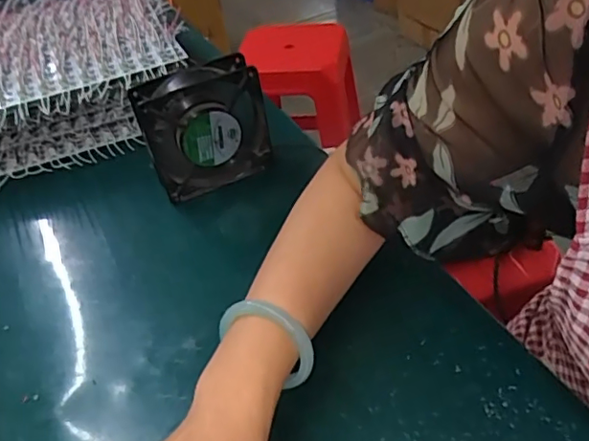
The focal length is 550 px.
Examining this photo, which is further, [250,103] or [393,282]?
[250,103]

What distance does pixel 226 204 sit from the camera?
0.573 metres

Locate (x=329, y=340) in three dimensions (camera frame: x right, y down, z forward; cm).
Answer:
(2.8, 9.4, 42.4)

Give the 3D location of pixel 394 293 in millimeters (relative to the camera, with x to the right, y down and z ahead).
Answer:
(83, 61, 451)

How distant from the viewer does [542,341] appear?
18.40 inches

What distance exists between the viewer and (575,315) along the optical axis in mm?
277

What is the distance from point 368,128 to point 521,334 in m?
0.246

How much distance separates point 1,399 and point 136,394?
109 millimetres

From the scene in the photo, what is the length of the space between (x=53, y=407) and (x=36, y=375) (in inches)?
1.48

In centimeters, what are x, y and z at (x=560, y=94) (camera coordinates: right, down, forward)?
(11.6, -5.5, 23.8)

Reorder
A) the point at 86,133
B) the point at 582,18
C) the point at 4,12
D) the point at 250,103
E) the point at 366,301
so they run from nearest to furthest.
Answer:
the point at 582,18 < the point at 366,301 < the point at 250,103 < the point at 86,133 < the point at 4,12

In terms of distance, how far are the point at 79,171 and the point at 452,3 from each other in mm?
2244

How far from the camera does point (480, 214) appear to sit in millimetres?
348

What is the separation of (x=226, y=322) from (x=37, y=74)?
16.90 inches

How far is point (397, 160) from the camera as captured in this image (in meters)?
0.356

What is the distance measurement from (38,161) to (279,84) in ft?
2.661

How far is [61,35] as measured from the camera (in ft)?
2.290

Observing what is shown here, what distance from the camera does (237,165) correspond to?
588 millimetres

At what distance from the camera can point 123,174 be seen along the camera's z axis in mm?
624

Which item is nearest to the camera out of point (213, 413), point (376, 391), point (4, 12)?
point (213, 413)

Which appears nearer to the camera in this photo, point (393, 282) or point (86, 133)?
point (393, 282)

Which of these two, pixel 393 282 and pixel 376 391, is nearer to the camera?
pixel 376 391

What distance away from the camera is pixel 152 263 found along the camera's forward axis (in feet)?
1.668
